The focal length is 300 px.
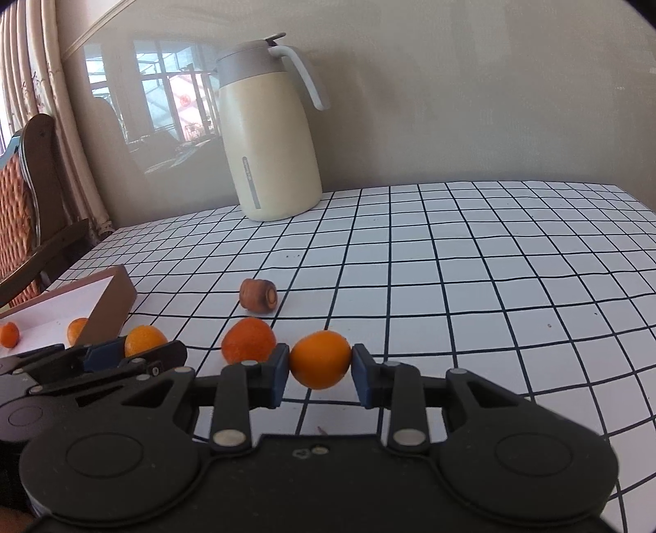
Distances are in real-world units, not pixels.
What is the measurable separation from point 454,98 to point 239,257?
16.29 inches

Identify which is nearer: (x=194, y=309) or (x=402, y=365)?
(x=402, y=365)

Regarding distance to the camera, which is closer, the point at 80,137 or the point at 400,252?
the point at 400,252

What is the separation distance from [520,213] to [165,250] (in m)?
0.520

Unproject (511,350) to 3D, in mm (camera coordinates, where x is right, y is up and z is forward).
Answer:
(128, -48, 174)

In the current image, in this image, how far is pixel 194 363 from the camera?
0.742ft

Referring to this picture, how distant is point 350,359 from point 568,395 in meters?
0.143

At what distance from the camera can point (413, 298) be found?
24.3cm

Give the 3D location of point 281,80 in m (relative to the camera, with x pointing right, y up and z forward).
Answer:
(-0.054, 0.271, 0.355)

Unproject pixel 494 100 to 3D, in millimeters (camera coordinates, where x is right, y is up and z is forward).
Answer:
(285, 293, 381)

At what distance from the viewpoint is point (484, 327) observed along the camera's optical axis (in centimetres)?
19.7

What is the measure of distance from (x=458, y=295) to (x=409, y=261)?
0.224 ft

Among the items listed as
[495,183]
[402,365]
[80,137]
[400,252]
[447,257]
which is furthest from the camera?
[80,137]

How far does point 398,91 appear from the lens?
0.417 meters

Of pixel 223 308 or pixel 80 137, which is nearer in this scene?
pixel 223 308

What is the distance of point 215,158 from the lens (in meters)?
0.547

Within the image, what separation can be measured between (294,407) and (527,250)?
0.870 ft

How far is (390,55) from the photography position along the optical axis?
0.384m

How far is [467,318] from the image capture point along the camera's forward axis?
0.210m

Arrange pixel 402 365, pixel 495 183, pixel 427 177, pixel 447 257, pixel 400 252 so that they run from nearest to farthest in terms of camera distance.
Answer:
pixel 402 365 < pixel 447 257 < pixel 400 252 < pixel 495 183 < pixel 427 177

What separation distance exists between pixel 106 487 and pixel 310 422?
0.473 feet

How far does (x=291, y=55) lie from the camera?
12.76 inches

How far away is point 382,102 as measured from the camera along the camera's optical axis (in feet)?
1.419
